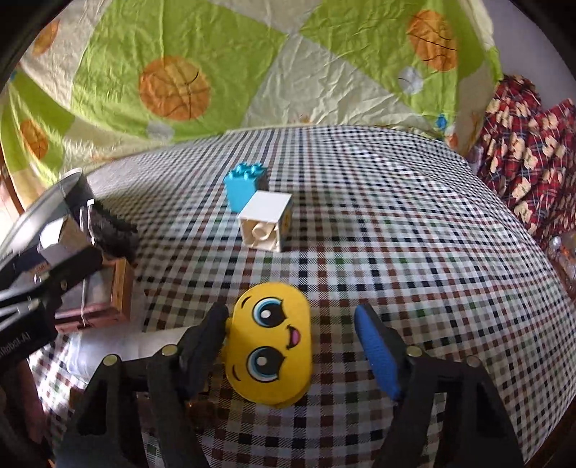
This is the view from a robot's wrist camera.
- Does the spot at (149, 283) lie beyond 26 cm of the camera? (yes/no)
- No
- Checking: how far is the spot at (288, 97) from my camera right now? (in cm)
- 36.6 cm, roughly.
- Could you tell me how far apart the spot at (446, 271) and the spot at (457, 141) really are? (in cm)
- About 45.4 cm, straight-line.
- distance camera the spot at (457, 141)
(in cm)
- The camera is 38.0 cm from the spot at (457, 141).
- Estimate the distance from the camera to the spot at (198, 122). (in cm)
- 38.4 cm from the camera.
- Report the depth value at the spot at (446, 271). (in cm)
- I'd estimate 15.3 cm.
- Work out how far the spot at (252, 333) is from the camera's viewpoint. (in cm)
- 9.6 cm or so.
